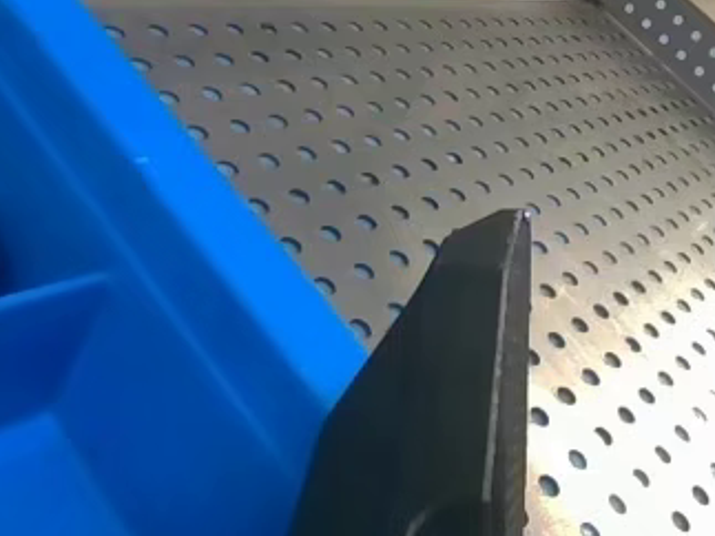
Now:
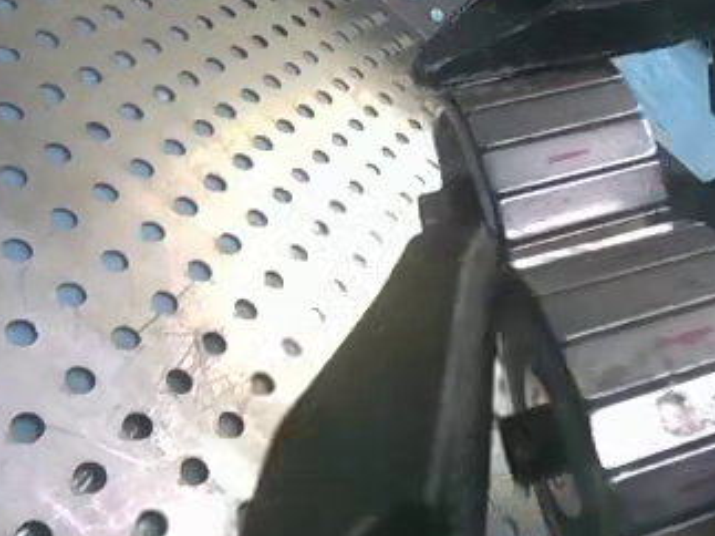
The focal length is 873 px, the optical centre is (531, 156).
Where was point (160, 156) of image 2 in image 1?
[594, 188]
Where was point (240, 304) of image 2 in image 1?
[645, 280]
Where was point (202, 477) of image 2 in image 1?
[629, 360]
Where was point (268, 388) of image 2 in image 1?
[665, 329]
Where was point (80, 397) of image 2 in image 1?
[562, 295]
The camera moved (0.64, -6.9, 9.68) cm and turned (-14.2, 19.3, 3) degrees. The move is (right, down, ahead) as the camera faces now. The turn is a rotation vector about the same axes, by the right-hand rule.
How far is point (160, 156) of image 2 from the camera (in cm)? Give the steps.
Same point in image 1: (594, 188)
Lens distortion: small
Corrected for the turn = (594, 188) rotated by (14.2, -19.3, -3) degrees = (287, -31)
Shift in y = -31 - 156 = -187 px
Pixels from centre = -31 - 156 = -187 px
Depth = (focal length * move down - pixels from centre * move ahead) / shift = (873 * (-6.9) - (-187) * 9.68) / (-187) = (-6023.7 - (-1810.16)) / (-187) = -4213.54 / (-187) = 22.5 cm
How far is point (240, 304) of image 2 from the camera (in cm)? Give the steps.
Same point in image 1: (645, 280)
Lens distortion: small
Corrected for the turn = (645, 280) rotated by (14.2, -19.3, -3) degrees = (347, 62)
Shift in y = 62 - 304 = -242 px
Pixels from centre = 62 - 156 = -94 px
Depth = (focal length * move down - pixels from centre * move ahead) / shift = (873 * (-6.9) - (-94) * 9.68) / (-242) = (-6023.7 - (-909.92)) / (-242) = -5113.78 / (-242) = 21.1 cm
